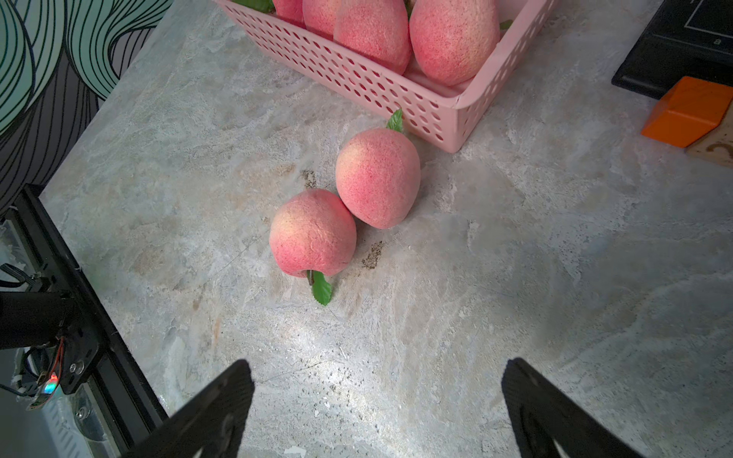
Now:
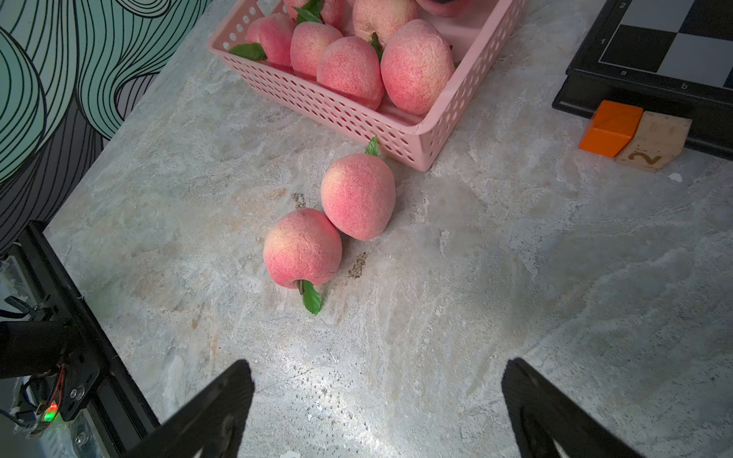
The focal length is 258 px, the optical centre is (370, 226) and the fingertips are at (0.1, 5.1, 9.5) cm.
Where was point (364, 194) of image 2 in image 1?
[387, 177]
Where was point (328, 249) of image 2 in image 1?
[342, 238]
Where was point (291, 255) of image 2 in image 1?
[301, 243]
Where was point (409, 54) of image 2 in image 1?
[448, 8]
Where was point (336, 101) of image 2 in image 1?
[357, 64]
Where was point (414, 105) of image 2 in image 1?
[446, 73]
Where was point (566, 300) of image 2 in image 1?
[612, 311]
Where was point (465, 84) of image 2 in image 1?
[515, 49]
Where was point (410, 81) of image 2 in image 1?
[446, 43]
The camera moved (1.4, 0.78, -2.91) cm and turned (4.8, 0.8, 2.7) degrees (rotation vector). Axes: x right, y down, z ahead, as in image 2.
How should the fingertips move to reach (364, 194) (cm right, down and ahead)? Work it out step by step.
Same point in image 1: (387, 177)
Lens distortion: small
Corrected for the turn = (387, 177) rotated by (-4.8, -0.8, -2.7) degrees = (381, 198)
Parallax in x = 381 - 364 = 17 px
Pixels from centre = 381 - 370 = 11 px
Depth = (focal length * move right - pixels from centre * move ahead) / parallax = (258 * 1.4 - 11 * (-2.91)) / 17 = (361.2 - (-32.01)) / 17 = 393.21 / 17 = 23.1 cm
Right of the camera ≈ -0.6 cm
Down from the camera ≈ -2.7 cm
Offset = (right, down, depth) - fingertips = (-0.6, -2.7, 23.1) - (0.1, 5.1, 9.5) = (-0.7, -7.8, 13.6) cm
Would the fingertips close on that exact spot? no
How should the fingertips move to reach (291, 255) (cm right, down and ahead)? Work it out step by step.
Same point in image 1: (301, 243)
Lens distortion: small, but non-square pixels can throw off triangulation
Depth by eye ≈ 22.6 cm
Right of the camera ≈ -7.0 cm
Down from the camera ≈ 2.3 cm
Offset = (right, down, depth) - fingertips = (-7.0, 2.3, 22.6) - (0.1, 5.1, 9.5) = (-7.1, -2.8, 13.1) cm
Would the fingertips close on that exact spot? no
